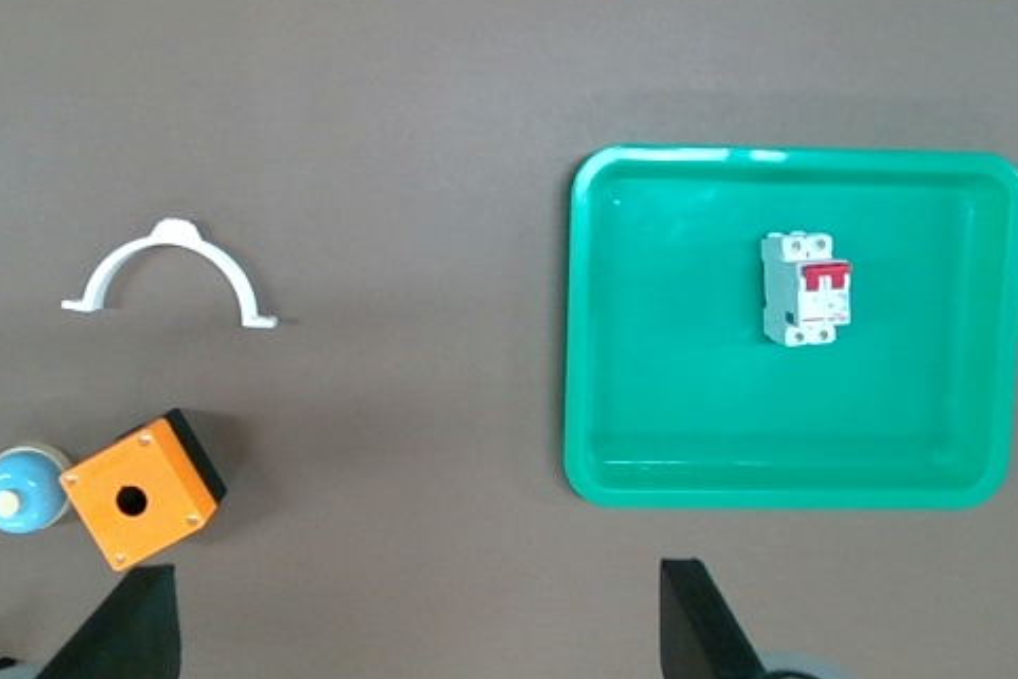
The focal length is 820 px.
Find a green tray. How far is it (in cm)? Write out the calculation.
Position in the image: (691, 411)
Opposite edges: (569, 325), (1017, 332)
Size in pixels = √((1017 − 569)² + (332 − 325)²) = 448 px
Real size ≈ 32.8 cm
Depth = focal length × real size / size in pixels = 820 × 32.8 / 448 = 60.0 cm
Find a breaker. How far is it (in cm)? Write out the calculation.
Position in the image: (809, 280)
Opposite edges: (805, 233), (810, 343)
Size in pixels = √((810 − 805)² + (343 − 233)²) = 110 px
Real size ≈ 7.6 cm
Depth = focal length × real size / size in pixels = 820 × 7.6 / 110 = 56.7 cm
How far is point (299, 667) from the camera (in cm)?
63.4
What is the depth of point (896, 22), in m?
0.598
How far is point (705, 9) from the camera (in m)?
0.594
